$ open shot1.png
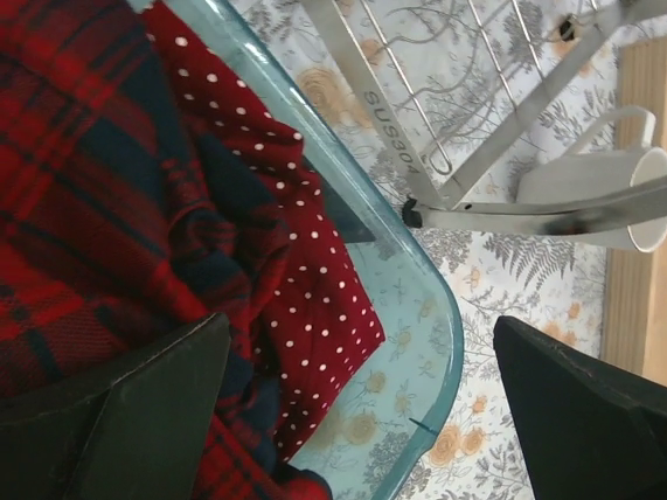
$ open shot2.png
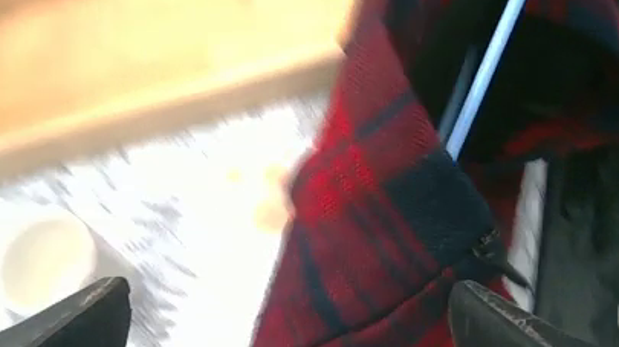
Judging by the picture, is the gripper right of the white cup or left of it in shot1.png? Left
